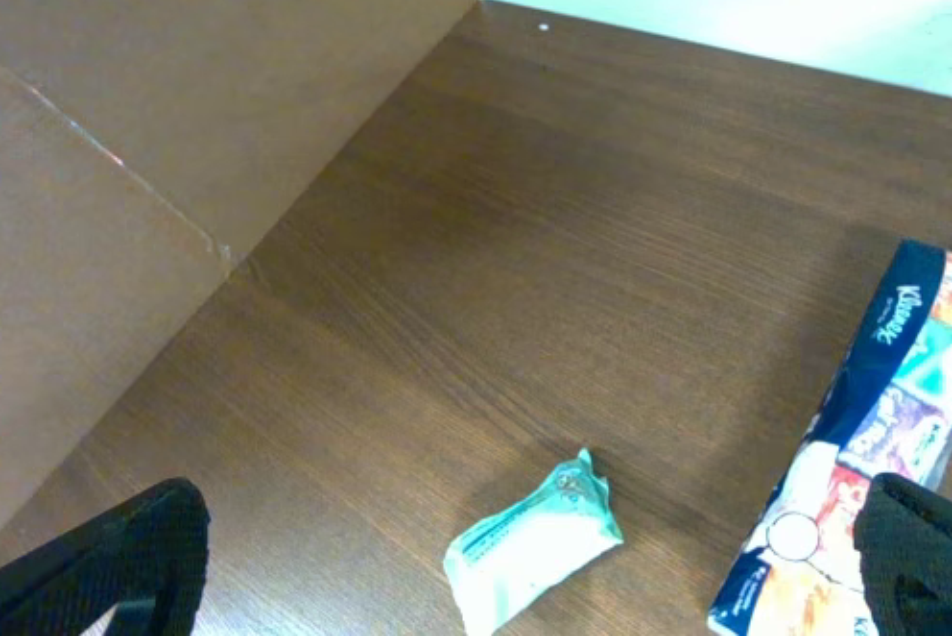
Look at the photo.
Input: How far apart are the jaw tips and the green packet? Give it in inches.
Output: 11.9
